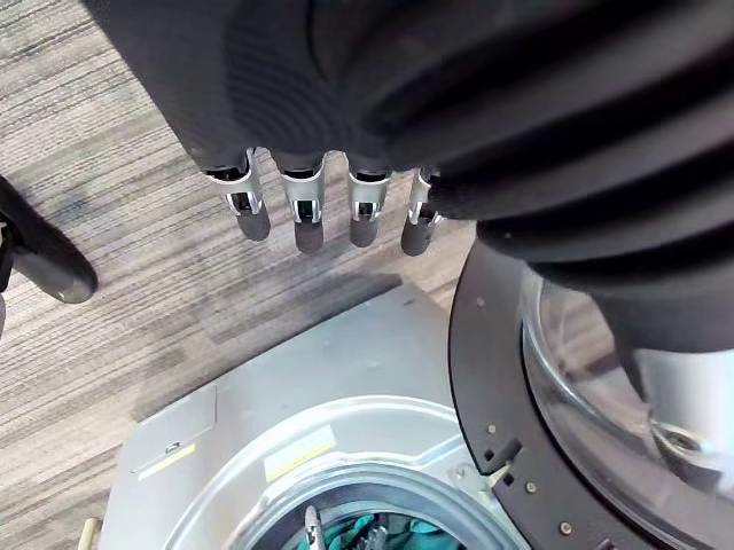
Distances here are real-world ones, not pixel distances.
Q: What's the distance between point column 291, row 250 and point column 413, row 393? Reply in plain English.
A: The estimated distance from point column 413, row 393 to point column 291, row 250 is 11.9 inches.
Q: What's the distance between point column 643, row 374 and point column 145, row 117? Reply in plain English.
A: The estimated distance from point column 145, row 117 to point column 643, row 374 is 20.7 inches.
Q: What's the distance between point column 428, row 359 and point column 552, row 495? Reply in plain English.
A: The estimated distance from point column 552, row 495 to point column 428, row 359 is 7.9 inches.
Q: Checking: how far is point column 552, row 495 from my camera right now? Reply in plain English.
A: Point column 552, row 495 is at a depth of 10.3 inches.
Q: Does point column 413, row 393 sit beyond the 36 inches mark from the camera? True or false?
A: false
Q: Is the distance from the camera to point column 145, row 117 smaller than the distance from the camera to point column 643, row 374? True or false?
A: false
